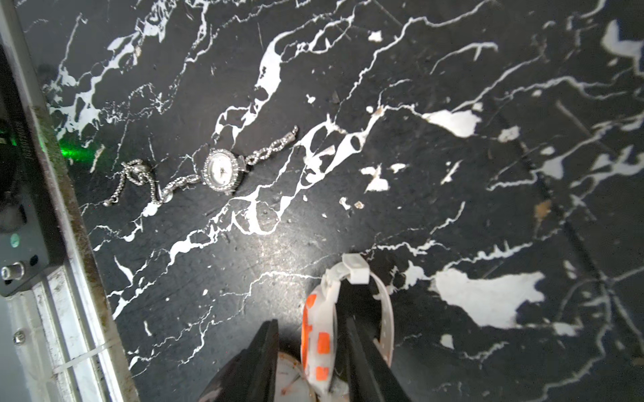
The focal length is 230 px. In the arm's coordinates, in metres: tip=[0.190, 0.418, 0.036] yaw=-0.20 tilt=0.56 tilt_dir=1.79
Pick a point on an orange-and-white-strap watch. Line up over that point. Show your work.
Orange-and-white-strap watch: at (318, 349)
Going straight down, the gripper lands at: (325, 333)
Error right in the picture ≈ -0.002 m
Error up in the picture ≈ -0.001 m
Picture right, in the arm's axes = (cos(yaw), sin(yaw)) = (cos(-0.20), sin(-0.20)) = (0.980, -0.199)
Picture up, in the arm's axes = (-sin(yaw), cos(yaw)) = (0.199, 0.980)
Move = error right × picture right + error up × picture up = -0.002 × (0.980, -0.199) + (-0.001) × (0.199, 0.980) = (-0.002, -0.001) m
New position = tip + move = (0.190, 0.418) + (-0.002, -0.001) = (0.188, 0.417) m
Distance to move = √((-0.002)² + (-0.001)²) = 0.002 m
Lined up to begin with (within 0.02 m)? 0.002 < 0.02, so yes
